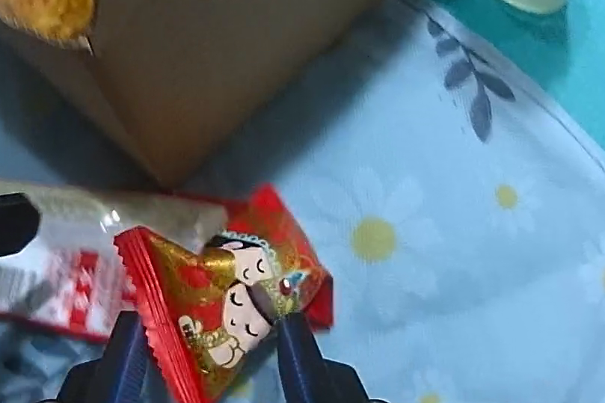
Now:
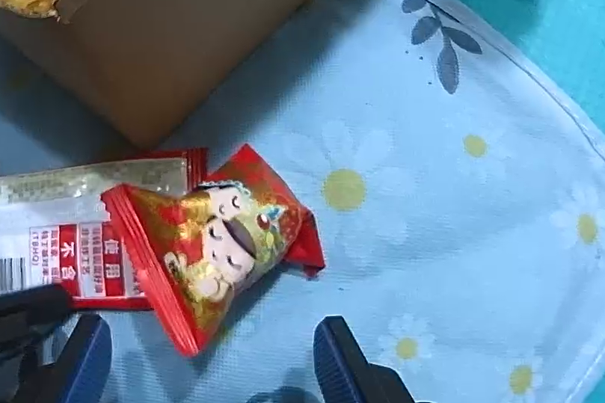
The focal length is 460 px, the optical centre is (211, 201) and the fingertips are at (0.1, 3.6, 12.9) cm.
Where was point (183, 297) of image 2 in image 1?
[195, 362]
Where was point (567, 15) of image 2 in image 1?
[596, 60]
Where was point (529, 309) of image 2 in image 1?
[552, 363]
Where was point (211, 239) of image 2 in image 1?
[231, 305]
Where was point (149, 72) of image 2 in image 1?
[181, 109]
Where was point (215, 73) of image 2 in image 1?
[244, 112]
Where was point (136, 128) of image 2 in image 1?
[159, 165]
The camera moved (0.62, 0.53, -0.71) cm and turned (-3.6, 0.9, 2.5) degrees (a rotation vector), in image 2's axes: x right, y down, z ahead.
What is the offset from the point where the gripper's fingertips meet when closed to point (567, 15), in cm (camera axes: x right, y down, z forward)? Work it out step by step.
In image 1: (596, 60)
Lens distortion: too large to triangulate
Depth by eye ≈ 17.1 cm
Right of the camera ≈ 18.4 cm
Down from the camera ≈ -9.7 cm
Offset = (right, down, depth) - fingertips = (18.4, -9.7, 17.1) - (0.1, 3.6, 12.9) = (18.3, -13.3, 4.2) cm
Between the fingers? no
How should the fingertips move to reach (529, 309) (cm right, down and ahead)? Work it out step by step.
In image 1: (552, 363)
Lens distortion: too large to triangulate
Depth by eye ≈ 13.9 cm
Right of the camera ≈ 11.9 cm
Down from the camera ≈ 4.0 cm
Offset = (right, down, depth) - fingertips = (11.9, 4.0, 13.9) - (0.1, 3.6, 12.9) = (11.8, 0.4, 1.0) cm
Between the fingers? no
